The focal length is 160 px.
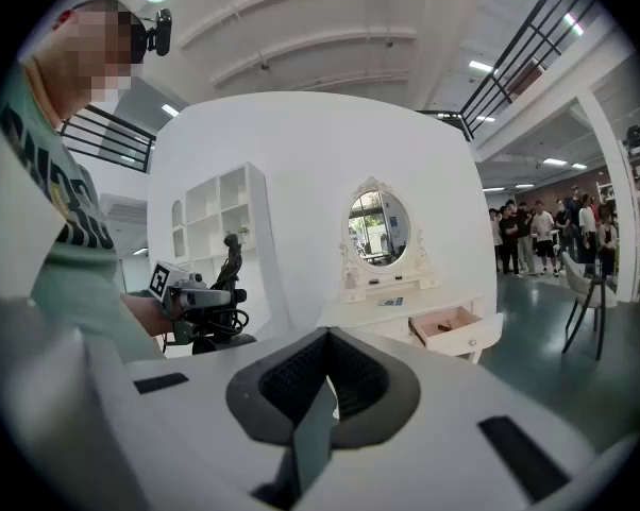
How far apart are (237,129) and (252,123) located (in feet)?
0.586

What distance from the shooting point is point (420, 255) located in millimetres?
1076

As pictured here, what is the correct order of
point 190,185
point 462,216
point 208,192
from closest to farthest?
1. point 462,216
2. point 208,192
3. point 190,185

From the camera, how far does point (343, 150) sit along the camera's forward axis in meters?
1.145

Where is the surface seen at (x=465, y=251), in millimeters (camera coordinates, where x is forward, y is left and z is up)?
(1016, -1159, 28)

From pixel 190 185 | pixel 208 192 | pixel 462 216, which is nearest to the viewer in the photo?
pixel 462 216

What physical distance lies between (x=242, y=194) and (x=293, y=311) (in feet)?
3.512

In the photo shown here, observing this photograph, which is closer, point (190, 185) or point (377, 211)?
point (377, 211)

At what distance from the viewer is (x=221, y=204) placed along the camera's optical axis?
113.1 cm

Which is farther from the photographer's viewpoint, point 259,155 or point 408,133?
point 259,155

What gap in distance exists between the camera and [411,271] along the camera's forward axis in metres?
1.092

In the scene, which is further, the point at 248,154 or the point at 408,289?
the point at 248,154

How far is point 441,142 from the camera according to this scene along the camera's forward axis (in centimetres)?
100.6

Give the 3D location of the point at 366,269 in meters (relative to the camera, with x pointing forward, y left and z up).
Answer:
(1.156, -0.341, -0.103)

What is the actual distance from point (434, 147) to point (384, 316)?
141.1cm

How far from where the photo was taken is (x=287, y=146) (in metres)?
1.231

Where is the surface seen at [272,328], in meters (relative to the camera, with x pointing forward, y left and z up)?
(1.060, 0.335, -0.518)

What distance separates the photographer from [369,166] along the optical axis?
3.657 ft

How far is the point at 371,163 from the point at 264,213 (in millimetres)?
942

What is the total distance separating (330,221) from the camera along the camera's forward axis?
3.910 feet

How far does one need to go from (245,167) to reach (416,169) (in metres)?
1.330

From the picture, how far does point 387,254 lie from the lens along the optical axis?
115.3cm

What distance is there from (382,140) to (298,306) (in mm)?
1522
